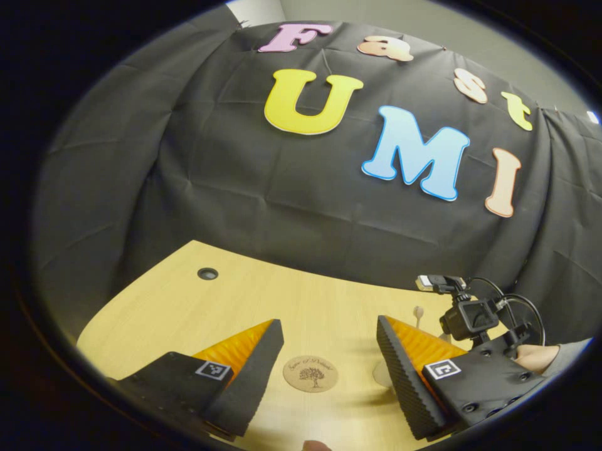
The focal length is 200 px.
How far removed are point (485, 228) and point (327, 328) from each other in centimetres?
83.0

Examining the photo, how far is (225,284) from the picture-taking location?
1.632ft

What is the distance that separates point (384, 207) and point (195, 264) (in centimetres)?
68.1

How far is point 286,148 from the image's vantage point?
2.265ft

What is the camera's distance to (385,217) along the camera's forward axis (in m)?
0.703

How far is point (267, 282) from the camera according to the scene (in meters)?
0.560

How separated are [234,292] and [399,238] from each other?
62.1cm

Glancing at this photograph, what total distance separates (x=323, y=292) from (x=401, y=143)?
26.16 inches

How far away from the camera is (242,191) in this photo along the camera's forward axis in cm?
74.2

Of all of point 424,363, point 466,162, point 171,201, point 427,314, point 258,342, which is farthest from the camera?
point 171,201

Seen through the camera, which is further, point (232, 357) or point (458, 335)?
point (458, 335)

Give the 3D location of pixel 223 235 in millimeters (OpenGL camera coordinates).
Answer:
(-324, -43, -792)

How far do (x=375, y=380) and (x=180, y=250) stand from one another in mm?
675

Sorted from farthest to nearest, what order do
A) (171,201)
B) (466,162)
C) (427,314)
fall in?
1. (171,201)
2. (466,162)
3. (427,314)

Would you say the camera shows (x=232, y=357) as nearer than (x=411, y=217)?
Yes

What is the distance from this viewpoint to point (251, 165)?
0.717 m

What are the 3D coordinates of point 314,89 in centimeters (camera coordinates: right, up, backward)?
(2.7, 61.9, -63.3)

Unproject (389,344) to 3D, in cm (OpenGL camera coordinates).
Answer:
(5.1, -8.4, -9.4)

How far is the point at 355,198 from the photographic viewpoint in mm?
703

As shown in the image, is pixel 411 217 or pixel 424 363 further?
pixel 411 217

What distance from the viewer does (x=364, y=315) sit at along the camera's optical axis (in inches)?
18.78

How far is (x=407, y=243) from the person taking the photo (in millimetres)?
712

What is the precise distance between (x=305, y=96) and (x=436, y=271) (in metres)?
1.011
